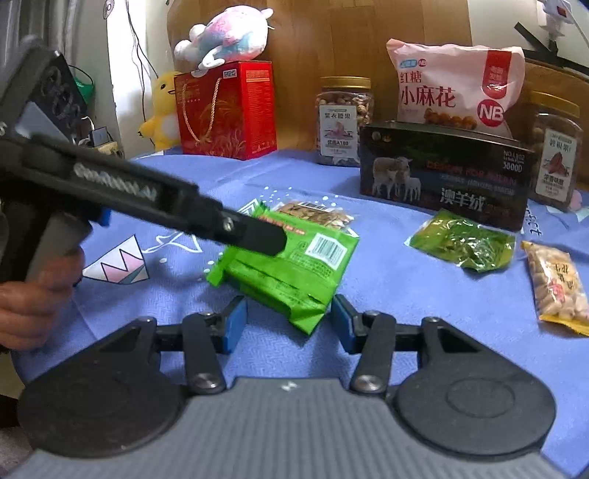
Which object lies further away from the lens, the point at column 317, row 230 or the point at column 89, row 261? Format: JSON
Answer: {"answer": "point at column 89, row 261"}
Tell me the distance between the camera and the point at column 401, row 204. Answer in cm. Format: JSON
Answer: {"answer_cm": 29.0}
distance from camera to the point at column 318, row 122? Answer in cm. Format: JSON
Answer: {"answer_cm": 43.1}
